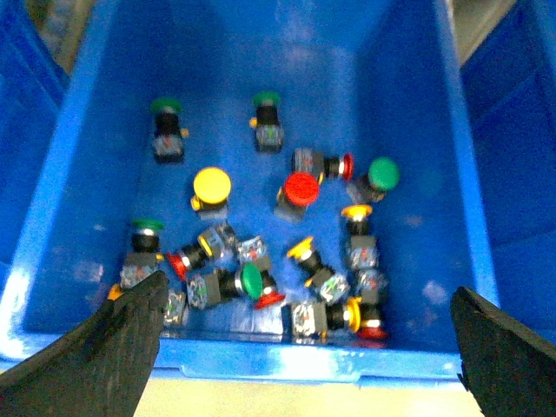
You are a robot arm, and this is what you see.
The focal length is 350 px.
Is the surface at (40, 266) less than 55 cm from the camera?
yes

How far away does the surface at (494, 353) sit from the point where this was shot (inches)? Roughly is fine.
3

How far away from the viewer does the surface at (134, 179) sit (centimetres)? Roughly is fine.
39

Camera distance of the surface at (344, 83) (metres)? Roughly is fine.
0.54

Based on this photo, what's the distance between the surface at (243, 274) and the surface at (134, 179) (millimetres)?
170

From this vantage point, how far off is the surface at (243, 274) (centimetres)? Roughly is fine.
35

